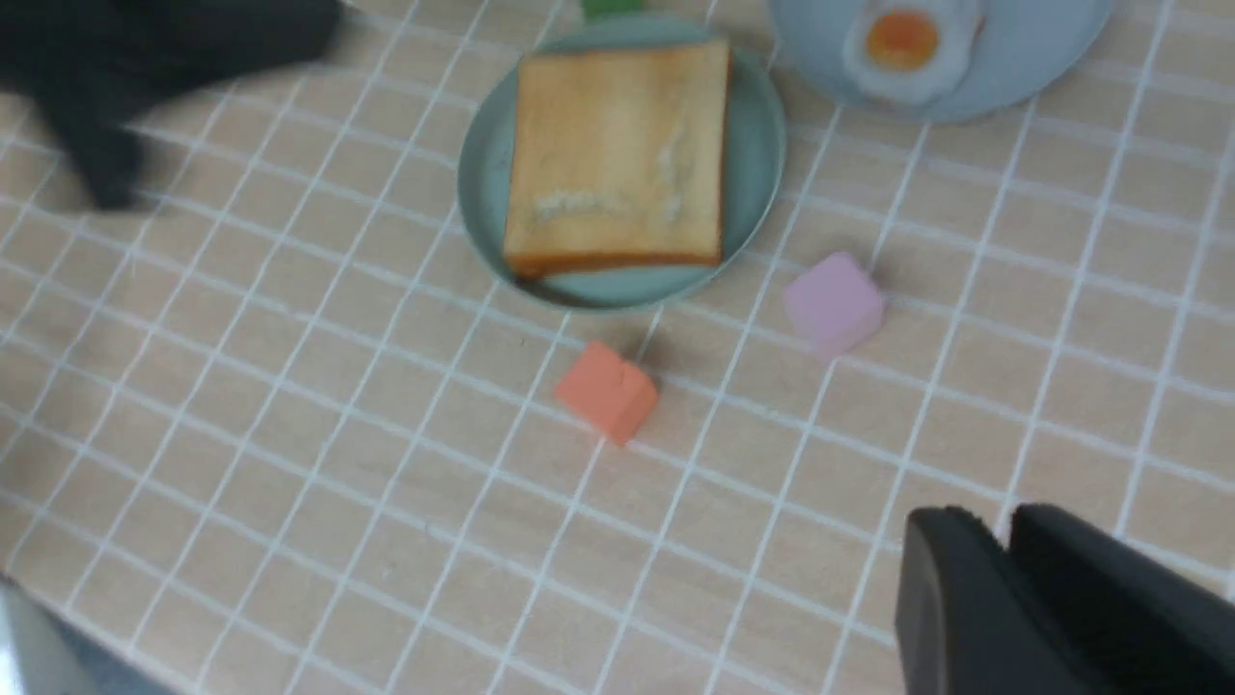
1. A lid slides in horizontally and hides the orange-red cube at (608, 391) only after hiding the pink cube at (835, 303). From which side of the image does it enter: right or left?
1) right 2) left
1
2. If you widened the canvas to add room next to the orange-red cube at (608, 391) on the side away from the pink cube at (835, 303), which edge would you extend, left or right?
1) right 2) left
2
